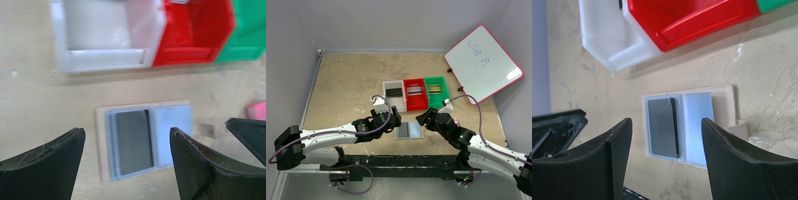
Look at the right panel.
Question: Next: overall length of the dark rectangle at (662,127).
Answer: Approximately 87 mm.

Question: Range to the dark rectangle at (662,127)?
Answer: Approximately 274 mm.

